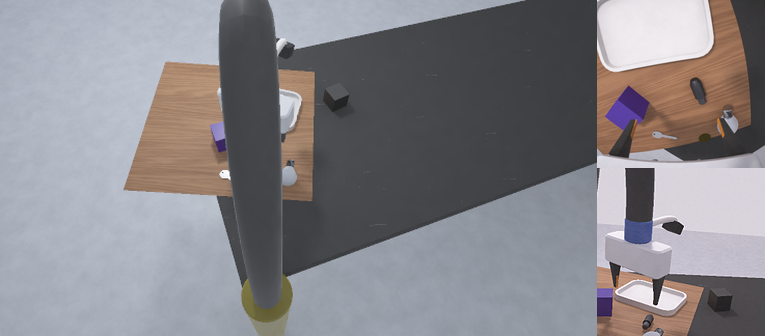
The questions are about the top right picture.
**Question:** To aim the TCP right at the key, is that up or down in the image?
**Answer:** Down.

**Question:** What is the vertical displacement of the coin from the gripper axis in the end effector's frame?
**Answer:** Down by 101 mm.

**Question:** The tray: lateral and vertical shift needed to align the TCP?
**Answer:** Left by 38 mm, up by 95 mm.

